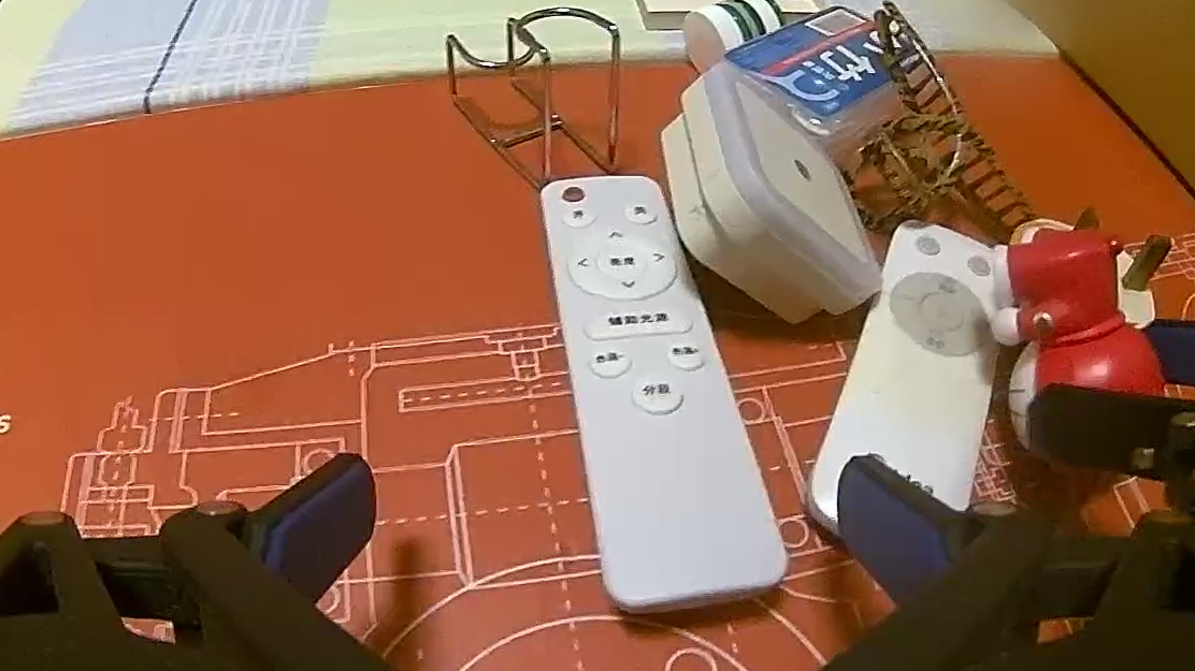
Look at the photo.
required jaw opening for the long white remote at 686,526: 4 centimetres
the long white remote at 686,526 depth: 16 centimetres
